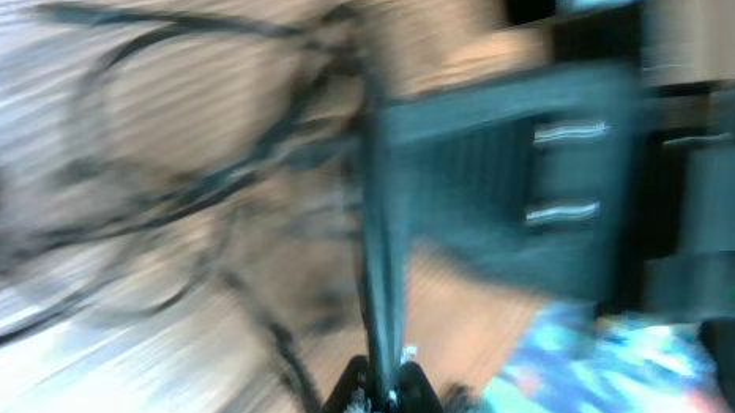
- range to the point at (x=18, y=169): 30.4 centimetres
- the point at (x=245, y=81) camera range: 41.3 centimetres
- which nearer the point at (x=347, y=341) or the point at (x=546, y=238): the point at (x=546, y=238)
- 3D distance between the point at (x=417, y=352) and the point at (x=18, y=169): 41.9 centimetres
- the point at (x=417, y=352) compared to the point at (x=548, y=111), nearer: the point at (x=548, y=111)
